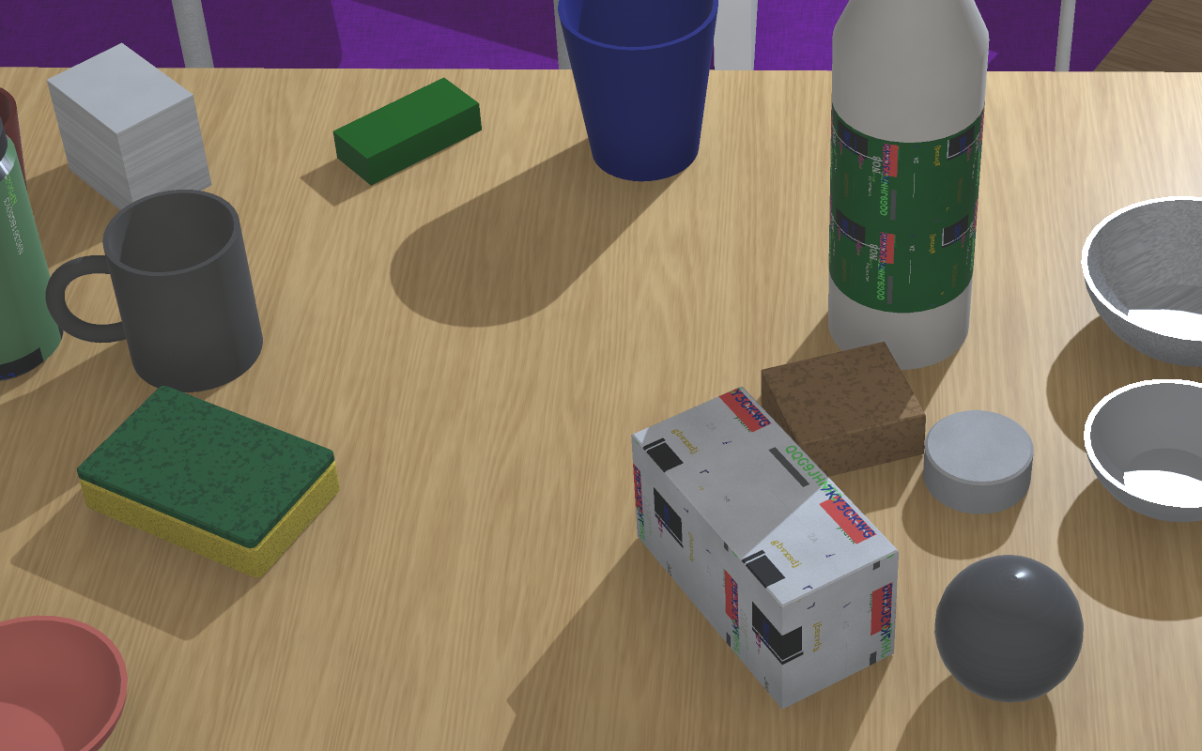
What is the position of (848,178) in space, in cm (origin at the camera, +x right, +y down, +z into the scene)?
(12.4, -9.9, 119.0)

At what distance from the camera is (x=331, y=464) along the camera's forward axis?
119.2cm

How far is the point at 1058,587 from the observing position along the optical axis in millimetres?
1058

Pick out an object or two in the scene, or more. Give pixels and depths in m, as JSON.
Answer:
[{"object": "box", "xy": [765, 545], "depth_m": 1.069}, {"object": "ball", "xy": [1009, 628], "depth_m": 1.043}]

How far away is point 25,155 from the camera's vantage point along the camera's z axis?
1438mm

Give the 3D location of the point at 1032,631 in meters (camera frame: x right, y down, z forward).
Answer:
(0.190, 0.113, 1.043)

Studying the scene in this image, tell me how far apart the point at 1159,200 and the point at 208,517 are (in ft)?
1.753

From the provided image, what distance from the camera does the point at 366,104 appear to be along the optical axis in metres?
1.459

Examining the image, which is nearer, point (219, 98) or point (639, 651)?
point (639, 651)

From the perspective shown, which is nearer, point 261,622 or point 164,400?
point 261,622

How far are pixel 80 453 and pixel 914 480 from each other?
43.3cm

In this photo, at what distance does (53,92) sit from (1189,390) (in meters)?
0.668

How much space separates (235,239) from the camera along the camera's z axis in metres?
1.236

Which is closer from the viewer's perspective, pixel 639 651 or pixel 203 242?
pixel 639 651

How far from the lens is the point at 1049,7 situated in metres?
2.662

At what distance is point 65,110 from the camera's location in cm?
138.2

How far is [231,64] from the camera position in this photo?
266.3 centimetres

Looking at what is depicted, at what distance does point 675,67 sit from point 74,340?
0.366 metres
